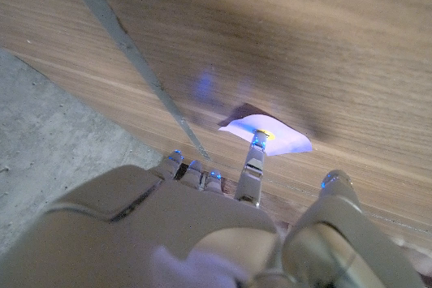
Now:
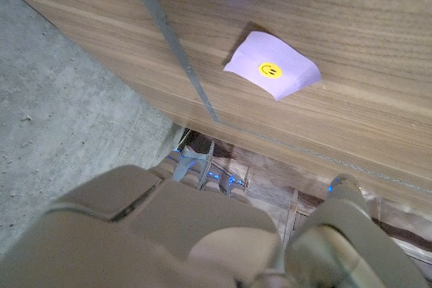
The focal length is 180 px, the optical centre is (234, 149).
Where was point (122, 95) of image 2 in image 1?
[111, 135]
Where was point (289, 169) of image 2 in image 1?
[282, 203]
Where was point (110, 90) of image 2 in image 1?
[100, 131]
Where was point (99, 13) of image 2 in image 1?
[93, 74]
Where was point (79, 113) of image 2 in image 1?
[64, 158]
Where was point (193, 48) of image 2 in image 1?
[187, 108]
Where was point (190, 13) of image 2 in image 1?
[185, 85]
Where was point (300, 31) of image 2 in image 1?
[292, 109]
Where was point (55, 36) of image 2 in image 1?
[46, 85]
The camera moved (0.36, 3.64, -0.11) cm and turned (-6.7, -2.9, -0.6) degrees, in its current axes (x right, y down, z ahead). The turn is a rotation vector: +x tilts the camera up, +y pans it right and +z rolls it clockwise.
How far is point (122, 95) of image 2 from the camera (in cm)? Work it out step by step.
In image 1: (111, 135)
Lens distortion: small, but non-square pixels can throw off triangulation
Depth by eye: about 44.9 cm
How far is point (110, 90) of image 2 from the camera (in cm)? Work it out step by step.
In image 1: (100, 131)
Lens distortion: small, but non-square pixels can throw off triangulation
Depth by eye: about 41.3 cm
